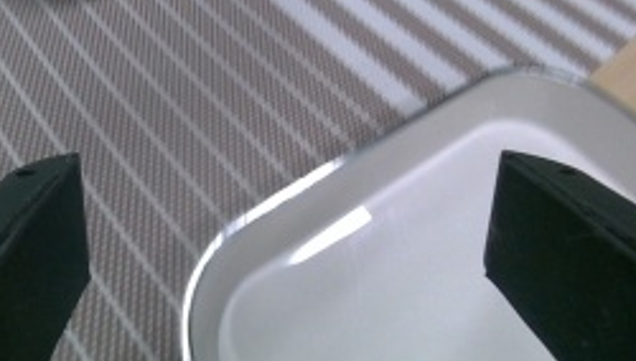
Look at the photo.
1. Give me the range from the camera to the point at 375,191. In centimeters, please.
16.7 cm
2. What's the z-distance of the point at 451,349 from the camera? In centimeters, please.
15.3 cm
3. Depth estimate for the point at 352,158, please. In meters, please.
0.154 m
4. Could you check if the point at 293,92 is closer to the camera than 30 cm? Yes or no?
Yes
